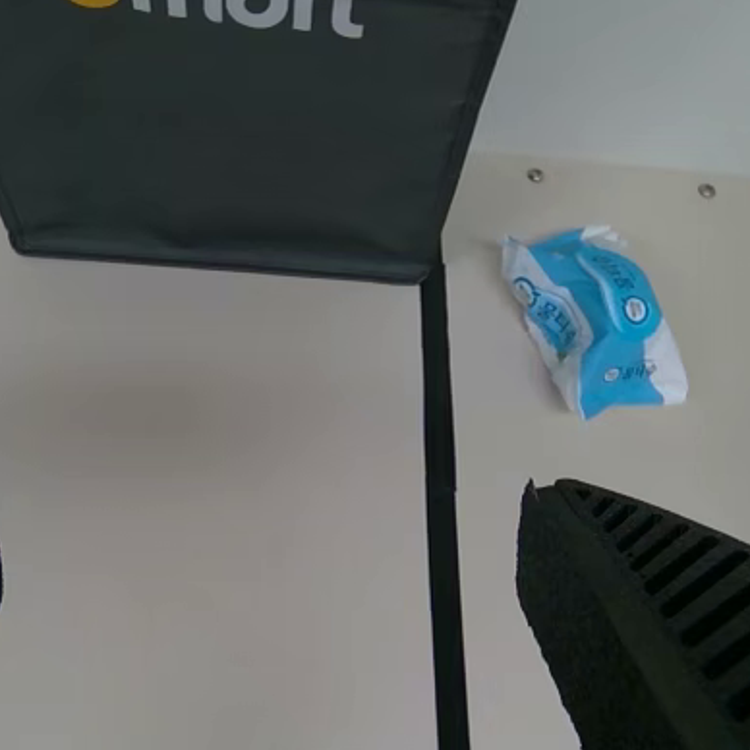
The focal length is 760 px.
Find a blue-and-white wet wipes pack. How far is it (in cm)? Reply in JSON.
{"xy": [596, 325], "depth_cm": 47.1}
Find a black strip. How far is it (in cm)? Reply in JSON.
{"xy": [437, 389], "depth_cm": 50.9}
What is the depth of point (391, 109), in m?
0.416
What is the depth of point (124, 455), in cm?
47.2
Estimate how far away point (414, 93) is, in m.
0.407
